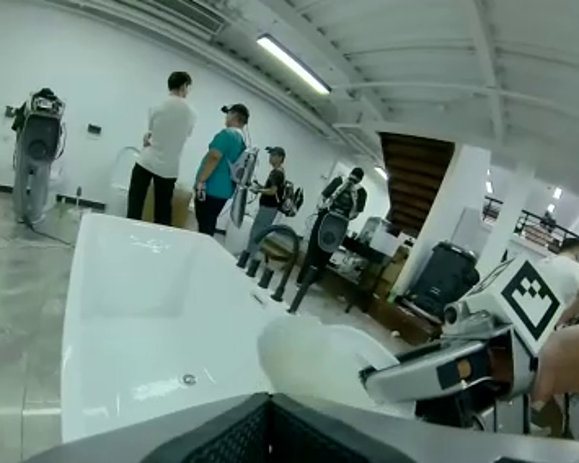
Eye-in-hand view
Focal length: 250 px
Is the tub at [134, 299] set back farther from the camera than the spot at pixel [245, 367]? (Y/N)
Y
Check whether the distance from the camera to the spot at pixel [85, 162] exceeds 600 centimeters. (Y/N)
N
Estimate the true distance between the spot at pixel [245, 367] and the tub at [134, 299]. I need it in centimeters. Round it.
About 71 centimeters
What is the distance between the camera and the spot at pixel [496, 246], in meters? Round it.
About 2.33 meters
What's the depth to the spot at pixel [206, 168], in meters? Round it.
About 2.31 meters
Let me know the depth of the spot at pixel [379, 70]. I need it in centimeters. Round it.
About 279 centimeters
